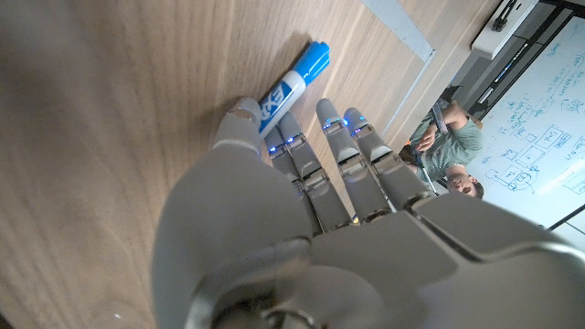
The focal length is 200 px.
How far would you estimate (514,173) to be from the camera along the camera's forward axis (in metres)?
1.59

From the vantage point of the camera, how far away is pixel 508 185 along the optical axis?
161.3 centimetres

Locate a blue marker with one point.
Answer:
(294, 79)

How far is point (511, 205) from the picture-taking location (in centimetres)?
160.2
